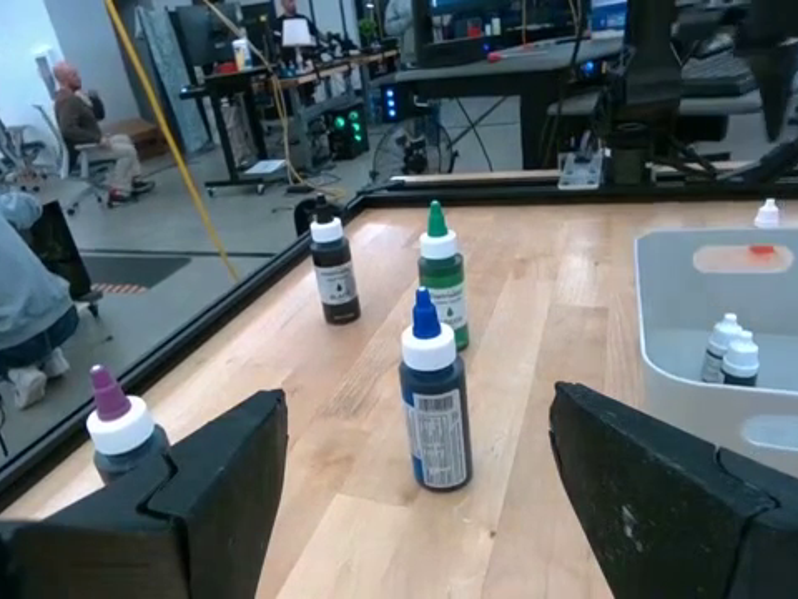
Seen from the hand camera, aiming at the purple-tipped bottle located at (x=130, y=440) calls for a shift down.
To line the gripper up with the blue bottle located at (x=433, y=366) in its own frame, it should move 2 cm right and 7 cm down.
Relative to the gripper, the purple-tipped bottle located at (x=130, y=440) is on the left.
